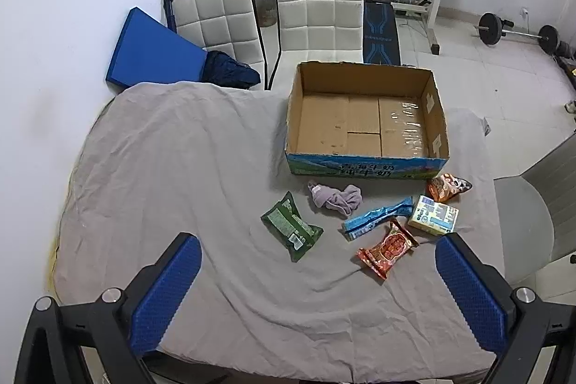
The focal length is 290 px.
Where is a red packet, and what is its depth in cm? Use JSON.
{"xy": [386, 248], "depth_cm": 47.0}
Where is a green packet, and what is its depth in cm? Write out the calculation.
Pixel: (291, 225)
Edges: (273, 206), (310, 248)
Apparent size = sqrt((310 - 273)**2 + (248 - 206)**2) = 56 px
Actual size ~ 10.2 cm
Depth = focal length * actual size / apparent size = 290 * 10.2 / 56 = 52.8 cm
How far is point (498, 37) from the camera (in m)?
1.832
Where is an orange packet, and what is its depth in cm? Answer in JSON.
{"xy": [448, 186], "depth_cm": 50.6}
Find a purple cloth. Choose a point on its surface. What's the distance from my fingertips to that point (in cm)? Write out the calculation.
Where the fingertips would meet: at (316, 225), depth ~ 13.1 cm
Purple cloth: at (334, 198), depth ~ 50.9 cm
Ahead = object depth - fingertip depth = 50.9 - 13.1 = 37.8 cm
Right of the fingertips ~ 3.3 cm
Down from the fingertips ~ 5.0 cm
Total distance = sqrt(ahead**2 + right**2 + down**2) = sqrt(37.8**2 + 3.3**2 + 5.0**2) = 38.3 cm
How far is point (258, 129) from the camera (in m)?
0.607
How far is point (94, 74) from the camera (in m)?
0.653
